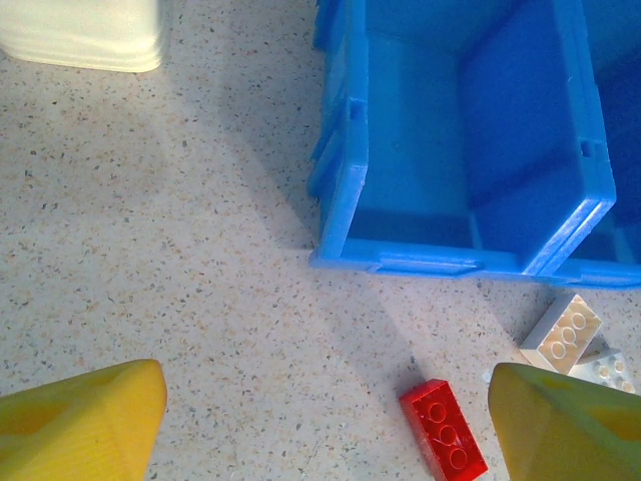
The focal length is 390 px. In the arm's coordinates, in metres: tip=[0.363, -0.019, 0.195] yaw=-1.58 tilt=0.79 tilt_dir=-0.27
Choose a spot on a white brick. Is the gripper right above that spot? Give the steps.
White brick: at (561, 332)
Where the gripper would land: (257, 364)
Error right in the picture ≈ 0.231 m
Error up in the picture ≈ 0.024 m
Picture right, in the arm's axes = (cos(yaw), sin(yaw)) = (cos(-1.58), sin(-1.58)) = (-0.009, -1.000)
Picture up, in the arm's axes = (-sin(yaw), cos(yaw)) = (1.000, -0.009)
Move = error right · picture right + error up · picture up = 0.231 · (-0.009, -1.000) + 0.024 · (1.000, -0.009) = (0.022, -0.231) m
Target = tip + move = (0.363, -0.019) + (0.022, -0.231) = (0.385, -0.250) m
Length of the move = √(0.022² + (-0.231)²) = 0.232 m
Lined up (within 0.02 m)? 0.232 ≥ 0.02, so no
